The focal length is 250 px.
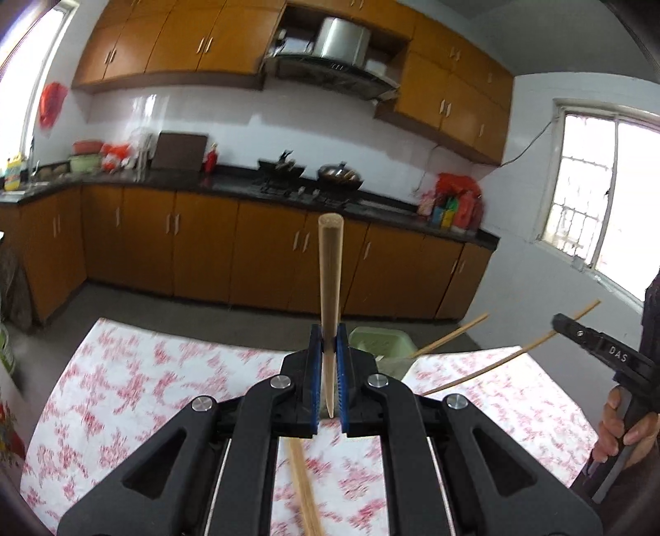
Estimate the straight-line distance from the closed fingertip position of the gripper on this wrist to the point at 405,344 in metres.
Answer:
0.26

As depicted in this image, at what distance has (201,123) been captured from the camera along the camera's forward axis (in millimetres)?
1497

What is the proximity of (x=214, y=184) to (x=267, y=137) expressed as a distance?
624 millimetres

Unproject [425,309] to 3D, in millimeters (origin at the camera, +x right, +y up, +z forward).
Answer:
(752, -325, 1884)

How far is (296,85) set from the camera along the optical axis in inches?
60.31

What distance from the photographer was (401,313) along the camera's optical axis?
73.01 inches

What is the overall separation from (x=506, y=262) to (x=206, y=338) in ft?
7.18

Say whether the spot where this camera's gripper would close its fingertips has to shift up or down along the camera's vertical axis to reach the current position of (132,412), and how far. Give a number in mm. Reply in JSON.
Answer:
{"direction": "down", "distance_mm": 174}

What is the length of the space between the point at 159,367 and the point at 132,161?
187.1cm

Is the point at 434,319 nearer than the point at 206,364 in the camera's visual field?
No

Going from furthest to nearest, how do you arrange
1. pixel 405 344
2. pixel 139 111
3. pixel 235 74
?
1. pixel 139 111
2. pixel 235 74
3. pixel 405 344

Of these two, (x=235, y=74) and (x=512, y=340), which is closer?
(x=235, y=74)

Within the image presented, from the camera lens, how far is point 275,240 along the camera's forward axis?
4.658 feet

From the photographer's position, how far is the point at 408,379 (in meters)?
0.48

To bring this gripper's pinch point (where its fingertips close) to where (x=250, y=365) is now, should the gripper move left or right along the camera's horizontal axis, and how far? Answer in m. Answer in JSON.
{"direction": "left", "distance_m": 0.139}

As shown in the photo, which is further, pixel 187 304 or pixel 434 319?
pixel 434 319

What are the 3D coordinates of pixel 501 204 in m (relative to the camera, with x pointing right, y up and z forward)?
(1.459, 0.539, 1.746)

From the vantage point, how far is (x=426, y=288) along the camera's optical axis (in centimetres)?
179.5

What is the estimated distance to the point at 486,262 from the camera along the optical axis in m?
1.84

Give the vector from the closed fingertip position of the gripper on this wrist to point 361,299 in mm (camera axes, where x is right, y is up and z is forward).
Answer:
(223, -180, 1588)

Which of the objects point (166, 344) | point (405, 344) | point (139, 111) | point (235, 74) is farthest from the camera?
point (139, 111)

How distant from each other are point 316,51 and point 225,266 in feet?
4.97

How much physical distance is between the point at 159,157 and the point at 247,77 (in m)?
0.86

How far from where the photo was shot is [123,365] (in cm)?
30.2

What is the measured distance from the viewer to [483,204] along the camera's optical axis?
188.9 cm

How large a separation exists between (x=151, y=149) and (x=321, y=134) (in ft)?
4.39

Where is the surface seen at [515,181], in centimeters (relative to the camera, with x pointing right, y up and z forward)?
(153.7, 71.2, 159.3)
